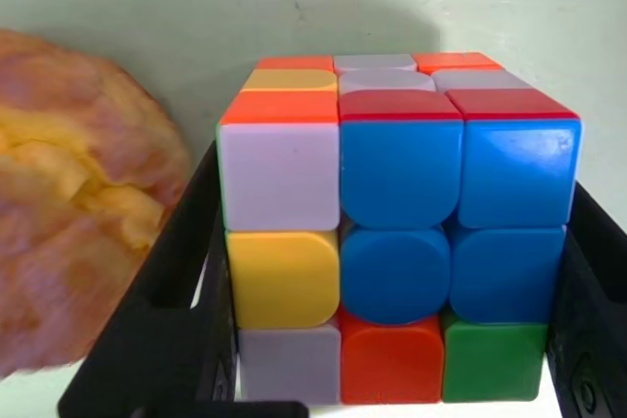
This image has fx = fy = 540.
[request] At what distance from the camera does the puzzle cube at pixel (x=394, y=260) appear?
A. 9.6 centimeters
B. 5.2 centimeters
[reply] A
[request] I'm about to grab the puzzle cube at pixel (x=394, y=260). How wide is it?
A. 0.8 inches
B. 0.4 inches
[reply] A
